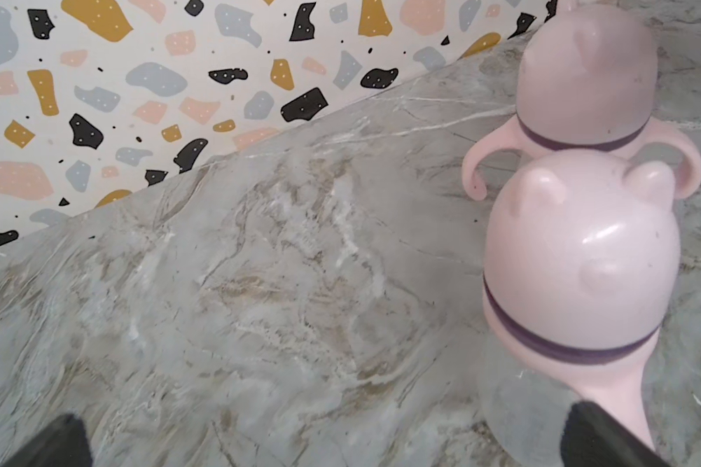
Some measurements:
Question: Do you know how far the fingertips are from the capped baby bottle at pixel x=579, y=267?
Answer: Looks like 11.7 cm.

